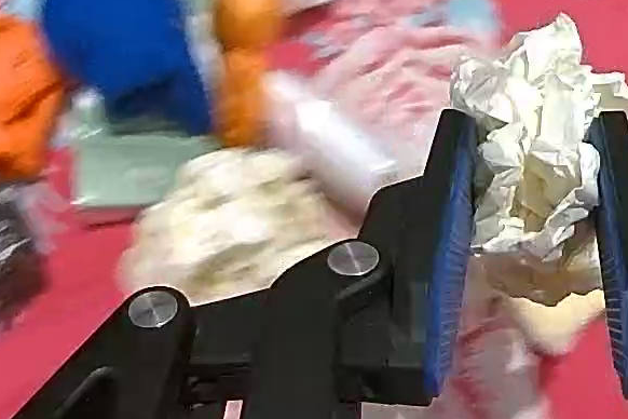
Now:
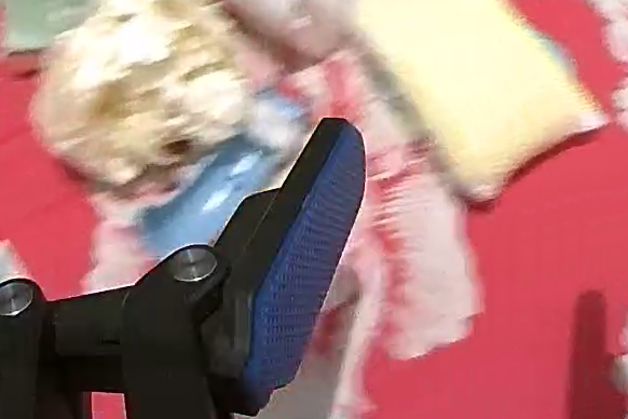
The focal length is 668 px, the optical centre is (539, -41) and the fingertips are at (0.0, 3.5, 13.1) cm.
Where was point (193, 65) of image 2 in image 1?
[287, 242]
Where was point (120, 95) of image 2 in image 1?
[217, 268]
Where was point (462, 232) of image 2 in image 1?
[536, 383]
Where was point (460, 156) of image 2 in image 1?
[535, 318]
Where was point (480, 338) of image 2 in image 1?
out of view
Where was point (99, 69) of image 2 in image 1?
[199, 245]
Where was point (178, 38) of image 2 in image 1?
[276, 219]
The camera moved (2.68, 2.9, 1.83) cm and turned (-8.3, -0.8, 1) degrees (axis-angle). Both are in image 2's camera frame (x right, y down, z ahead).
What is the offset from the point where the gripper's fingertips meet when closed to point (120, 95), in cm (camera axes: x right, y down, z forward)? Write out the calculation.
Match in image 1: (217, 268)
Lens distortion: too large to triangulate
Depth by eye ≈ 15.4 cm
Right of the camera ≈ -11.5 cm
Down from the camera ≈ 3.7 cm
Offset = (right, down, depth) - fingertips = (-11.5, 3.7, 15.4) - (0.0, 3.5, 13.1) = (-11.5, 0.2, 2.3) cm
Between the fingers? no
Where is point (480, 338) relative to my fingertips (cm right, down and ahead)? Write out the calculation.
Match in image 1: out of view, so can't triangulate
Depth by eye ≈ 16.5 cm
Right of the camera ≈ -1.6 cm
Down from the camera ≈ 10.6 cm
Offset = (right, down, depth) - fingertips = (-1.6, 10.6, 16.5) - (0.0, 3.5, 13.1) = (-1.6, 7.1, 3.4) cm
Between the fingers? no
